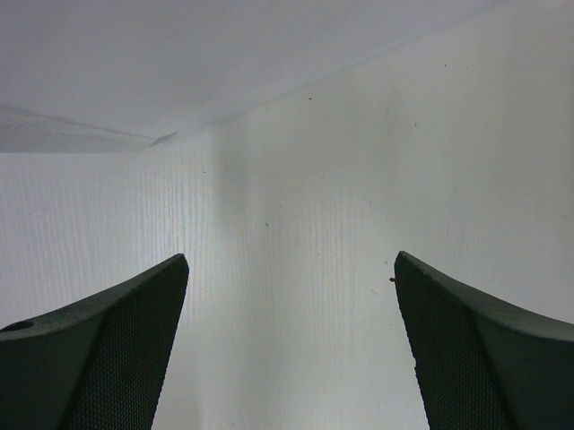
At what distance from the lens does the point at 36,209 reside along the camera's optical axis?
27.0 cm

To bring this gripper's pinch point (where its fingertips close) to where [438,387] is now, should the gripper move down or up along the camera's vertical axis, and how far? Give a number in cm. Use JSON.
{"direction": "down", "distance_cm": 3.3}

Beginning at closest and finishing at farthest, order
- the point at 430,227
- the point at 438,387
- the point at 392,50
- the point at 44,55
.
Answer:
1. the point at 438,387
2. the point at 44,55
3. the point at 392,50
4. the point at 430,227

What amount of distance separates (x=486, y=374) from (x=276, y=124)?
24.6cm

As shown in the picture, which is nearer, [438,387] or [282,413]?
[438,387]

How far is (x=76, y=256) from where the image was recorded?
11.02 inches

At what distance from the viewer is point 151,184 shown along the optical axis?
0.281 meters

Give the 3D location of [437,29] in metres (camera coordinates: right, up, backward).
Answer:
(0.125, 0.161, -0.299)

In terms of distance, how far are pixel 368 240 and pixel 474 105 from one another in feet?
0.513

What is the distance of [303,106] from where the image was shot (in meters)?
0.291

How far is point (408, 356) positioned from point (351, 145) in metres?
0.215

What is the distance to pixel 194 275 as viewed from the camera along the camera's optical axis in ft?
0.978

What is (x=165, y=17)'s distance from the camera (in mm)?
263

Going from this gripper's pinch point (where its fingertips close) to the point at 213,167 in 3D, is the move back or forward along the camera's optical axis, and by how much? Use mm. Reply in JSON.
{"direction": "forward", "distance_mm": 138}

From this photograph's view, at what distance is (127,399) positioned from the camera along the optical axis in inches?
3.79

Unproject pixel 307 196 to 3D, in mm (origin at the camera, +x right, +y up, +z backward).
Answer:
(13, 17, -304)

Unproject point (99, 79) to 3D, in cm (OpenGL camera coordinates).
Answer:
(-14.6, 10.4, -26.3)

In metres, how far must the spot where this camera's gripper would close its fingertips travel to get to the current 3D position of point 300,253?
0.162

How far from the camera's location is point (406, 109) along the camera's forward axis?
1.004ft

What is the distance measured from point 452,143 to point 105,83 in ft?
0.967

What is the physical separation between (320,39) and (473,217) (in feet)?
0.702

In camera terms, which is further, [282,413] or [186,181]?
[282,413]

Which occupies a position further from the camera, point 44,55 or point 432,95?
point 432,95

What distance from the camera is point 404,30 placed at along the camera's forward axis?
0.294 meters

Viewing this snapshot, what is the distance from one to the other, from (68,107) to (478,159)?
34.9cm

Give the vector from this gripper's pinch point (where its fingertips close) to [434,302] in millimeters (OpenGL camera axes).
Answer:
(45, -7, 43)

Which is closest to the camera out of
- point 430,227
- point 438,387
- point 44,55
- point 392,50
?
point 438,387
